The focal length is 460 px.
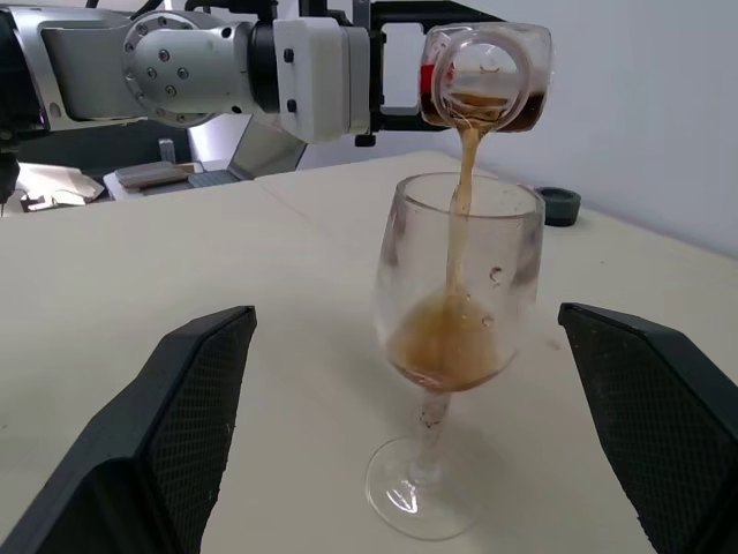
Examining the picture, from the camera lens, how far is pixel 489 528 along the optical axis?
0.238 m

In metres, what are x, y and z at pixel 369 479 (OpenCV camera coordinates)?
(0.005, 0.117, 0.261)

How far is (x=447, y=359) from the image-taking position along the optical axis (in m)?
0.193

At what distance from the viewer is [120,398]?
0.212ft

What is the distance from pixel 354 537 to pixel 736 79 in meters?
0.633

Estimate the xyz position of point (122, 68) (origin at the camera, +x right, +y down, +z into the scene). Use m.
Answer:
(-0.122, -0.107, 0.232)

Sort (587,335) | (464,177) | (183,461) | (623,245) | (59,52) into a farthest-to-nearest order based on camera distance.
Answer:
(623,245) → (59,52) → (464,177) → (587,335) → (183,461)

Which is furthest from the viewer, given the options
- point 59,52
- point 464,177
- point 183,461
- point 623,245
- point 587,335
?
point 623,245

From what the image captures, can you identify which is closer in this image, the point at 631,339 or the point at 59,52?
the point at 631,339

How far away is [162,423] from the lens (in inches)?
2.38

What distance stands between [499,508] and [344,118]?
0.221 m

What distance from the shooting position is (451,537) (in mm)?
233

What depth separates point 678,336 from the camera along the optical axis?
75 mm

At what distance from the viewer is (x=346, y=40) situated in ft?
0.664

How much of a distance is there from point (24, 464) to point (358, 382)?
0.676ft

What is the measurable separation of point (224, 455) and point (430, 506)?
7.90 inches

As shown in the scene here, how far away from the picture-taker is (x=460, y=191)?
6.95 inches

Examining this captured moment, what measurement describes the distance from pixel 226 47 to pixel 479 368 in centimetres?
19.5

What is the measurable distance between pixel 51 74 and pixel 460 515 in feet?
1.020

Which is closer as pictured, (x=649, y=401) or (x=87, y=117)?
(x=649, y=401)

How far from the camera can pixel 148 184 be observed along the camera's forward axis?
952 millimetres

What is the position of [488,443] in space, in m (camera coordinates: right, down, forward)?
(0.081, 0.106, 0.288)

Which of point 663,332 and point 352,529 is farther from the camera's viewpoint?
point 352,529
